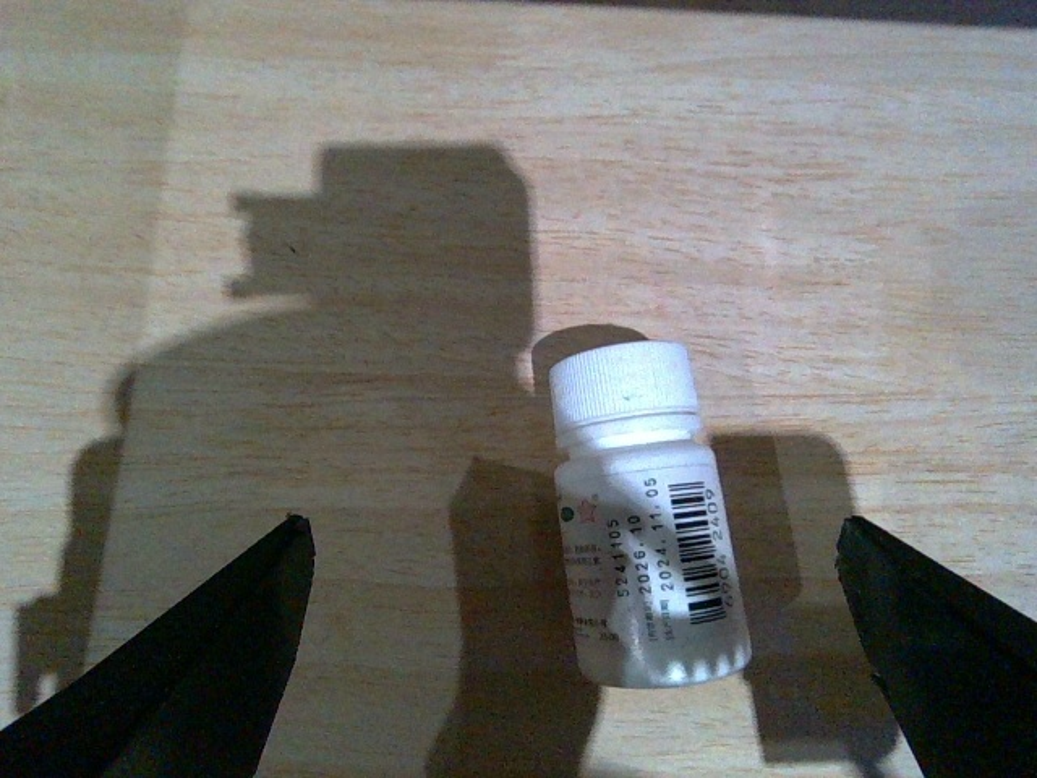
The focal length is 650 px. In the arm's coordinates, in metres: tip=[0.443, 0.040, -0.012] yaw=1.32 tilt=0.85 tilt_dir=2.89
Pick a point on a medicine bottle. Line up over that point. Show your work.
Medicine bottle: pixel (648, 553)
Going straight down, the gripper lands at: (564, 548)
Error right in the picture ~ 0.014 m
Error up in the picture ~ -0.002 m
Picture right, in the arm's axes = (cos(yaw), sin(yaw)) = (cos(1.32), sin(1.32)) = (0.248, 0.969)
Picture up, in the arm's axes = (-sin(yaw), cos(yaw)) = (-0.969, 0.248)
Move = error right * picture right + error up * picture up = 0.014 * (0.248, 0.969) + (-0.002) * (-0.969, 0.248) = (0.005, 0.013) m
Goal = tip + move = (0.443, 0.040) + (0.005, 0.013) = (0.448, 0.053) m
Distance to move = sqrt(0.005**2 + 0.013**2) = 0.014 m
Already lined up (within 0.02 m)? 0.014 < 0.02, so yes
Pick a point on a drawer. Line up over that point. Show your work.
Drawer: pixel (323, 245)
Going straight down, the gripper lands at: (564, 548)
Error right in the picture ~ -0.052 m
Error up in the picture ~ 0.066 m
Picture right, in the arm's axes = (cos(yaw), sin(yaw)) = (cos(1.32), sin(1.32)) = (0.248, 0.969)
Picture up, in the arm's axes = (-sin(yaw), cos(yaw)) = (-0.969, 0.248)
Move = error right * picture right + error up * picture up = -0.052 * (0.248, 0.969) + 0.066 * (-0.969, 0.248) = (-0.077, -0.034) m
Goal = tip + move = (0.443, 0.040) + (-0.077, -0.034) = (0.366, 0.006) m
Distance to move = sqrt((-0.077)**2 + (-0.034)**2) = 0.084 m
Already lined up (within 0.02 m)? 0.084 >= 0.02, so no
